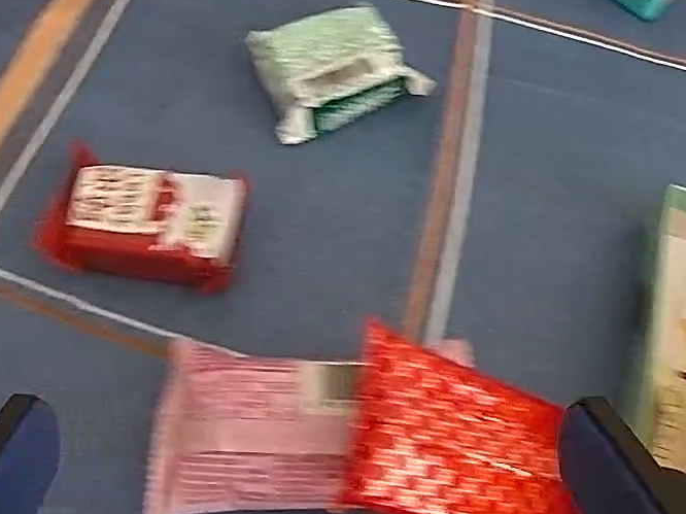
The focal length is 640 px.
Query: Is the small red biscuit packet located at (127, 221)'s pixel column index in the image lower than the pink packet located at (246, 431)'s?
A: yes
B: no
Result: A: yes
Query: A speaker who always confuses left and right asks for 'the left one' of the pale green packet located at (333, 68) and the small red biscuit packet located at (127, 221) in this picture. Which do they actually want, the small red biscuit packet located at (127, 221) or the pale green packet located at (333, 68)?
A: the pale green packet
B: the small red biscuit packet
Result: A: the pale green packet
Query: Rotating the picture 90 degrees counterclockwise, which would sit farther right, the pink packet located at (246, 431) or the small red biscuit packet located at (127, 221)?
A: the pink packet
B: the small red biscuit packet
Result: A: the pink packet
